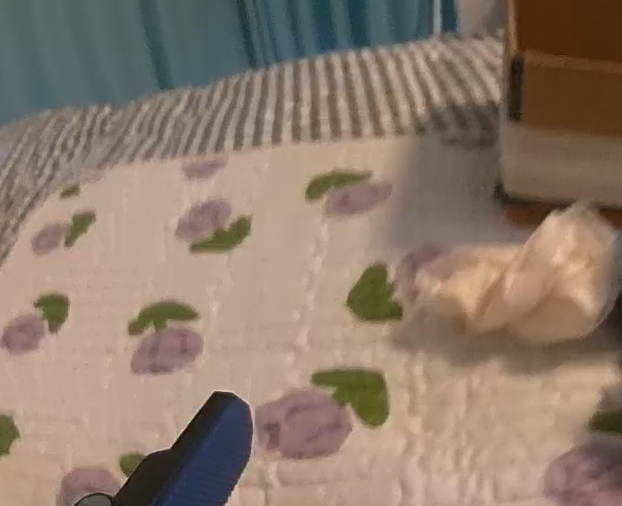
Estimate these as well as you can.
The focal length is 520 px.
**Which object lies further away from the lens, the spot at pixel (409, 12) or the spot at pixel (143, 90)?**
The spot at pixel (409, 12).

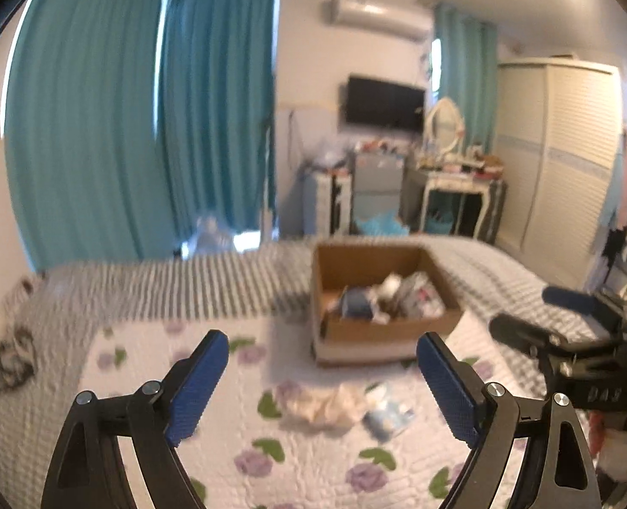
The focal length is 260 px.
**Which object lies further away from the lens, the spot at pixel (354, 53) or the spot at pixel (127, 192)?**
The spot at pixel (354, 53).

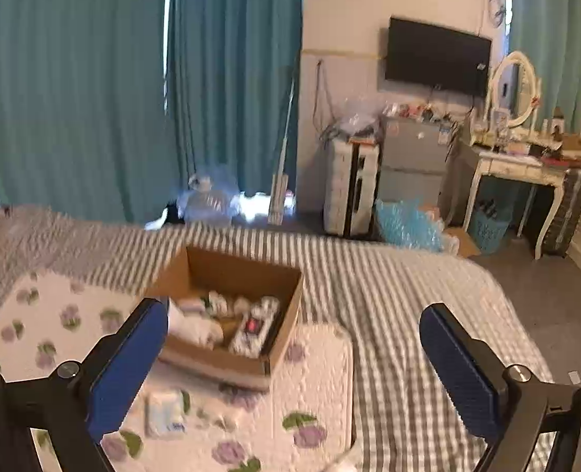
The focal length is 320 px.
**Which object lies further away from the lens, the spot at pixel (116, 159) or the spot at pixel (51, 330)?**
The spot at pixel (116, 159).

